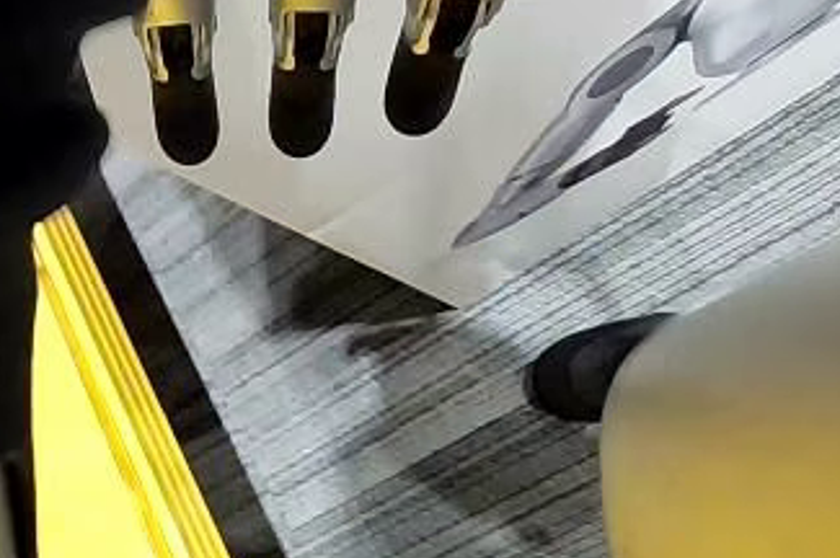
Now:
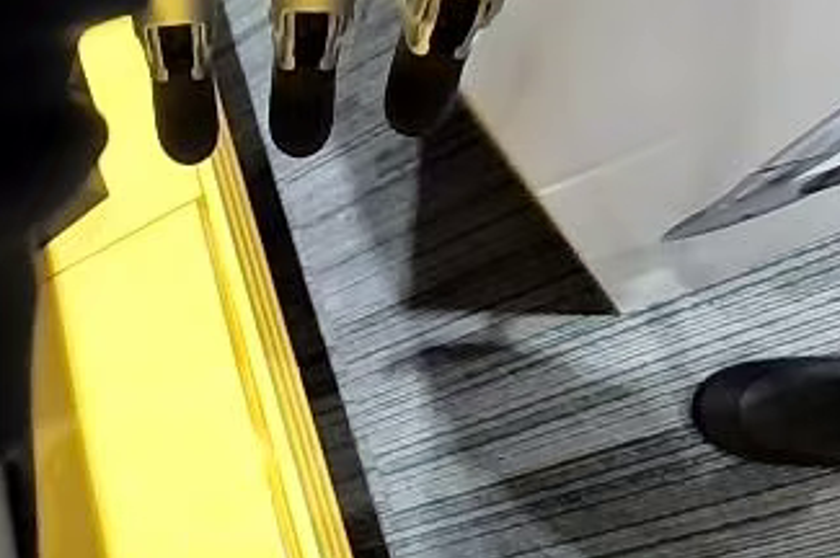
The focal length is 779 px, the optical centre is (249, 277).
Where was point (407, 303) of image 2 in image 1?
[270, 328]
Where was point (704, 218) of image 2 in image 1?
[479, 225]
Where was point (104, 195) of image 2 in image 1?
out of view
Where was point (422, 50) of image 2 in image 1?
on the gripper
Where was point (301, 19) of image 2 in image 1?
on the gripper
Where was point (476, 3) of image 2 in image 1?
on the gripper
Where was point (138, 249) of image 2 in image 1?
out of view
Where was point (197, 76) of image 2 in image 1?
on the gripper
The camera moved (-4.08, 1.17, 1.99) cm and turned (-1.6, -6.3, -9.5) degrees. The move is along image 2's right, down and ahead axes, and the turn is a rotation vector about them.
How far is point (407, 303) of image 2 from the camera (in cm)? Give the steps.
Match in image 1: (270, 328)
Lens distortion: small
Without the rotation = (270, 328) rotated by (1.6, 6.3, 9.5) degrees = (349, 317)
Parallax in x = 349 - 407 = -58 px
Pixels from centre = 349 - 249 = 100 px
Depth = (focal length * move right - pixels from centre * move ahead) / parallax = (779 * (-4.08) - 100 * 1.99) / (-58) = (-3178.32 - 199) / (-58) = -3377.32 / (-58) = 58.2 cm
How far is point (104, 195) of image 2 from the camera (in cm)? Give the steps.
Match in image 1: out of view, so can't triangulate
Depth by eye: about 47.2 cm
